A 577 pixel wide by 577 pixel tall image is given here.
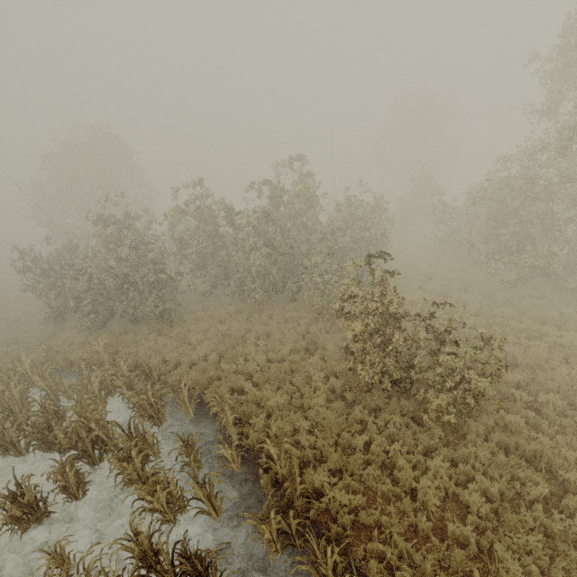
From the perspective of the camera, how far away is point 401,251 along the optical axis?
2288cm

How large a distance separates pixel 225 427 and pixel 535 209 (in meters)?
14.4

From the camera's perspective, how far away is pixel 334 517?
6.20 metres

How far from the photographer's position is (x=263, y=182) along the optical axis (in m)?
14.8

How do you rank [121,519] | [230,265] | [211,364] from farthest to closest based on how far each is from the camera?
[230,265]
[211,364]
[121,519]

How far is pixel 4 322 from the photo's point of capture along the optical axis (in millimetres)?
19156

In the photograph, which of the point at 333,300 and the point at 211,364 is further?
the point at 333,300

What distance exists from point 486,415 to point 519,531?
275cm

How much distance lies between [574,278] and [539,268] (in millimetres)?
1438

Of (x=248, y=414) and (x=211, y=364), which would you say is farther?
(x=211, y=364)

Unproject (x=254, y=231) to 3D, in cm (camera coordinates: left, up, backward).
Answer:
(168, 284, -1431)

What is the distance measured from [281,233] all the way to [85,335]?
11615 mm

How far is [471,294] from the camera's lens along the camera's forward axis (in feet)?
49.0

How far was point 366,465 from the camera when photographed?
23.4 ft

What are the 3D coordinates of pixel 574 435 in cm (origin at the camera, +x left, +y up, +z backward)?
(-653, -334, -659)

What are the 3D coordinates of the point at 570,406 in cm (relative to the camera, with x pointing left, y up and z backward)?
(-788, -329, -807)

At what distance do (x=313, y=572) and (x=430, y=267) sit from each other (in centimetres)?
1740

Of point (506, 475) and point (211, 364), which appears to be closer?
point (506, 475)

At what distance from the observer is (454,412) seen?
7.43m

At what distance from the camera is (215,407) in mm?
8242

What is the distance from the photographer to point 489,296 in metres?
14.2

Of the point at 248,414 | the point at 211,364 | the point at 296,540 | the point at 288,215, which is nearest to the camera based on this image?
the point at 296,540
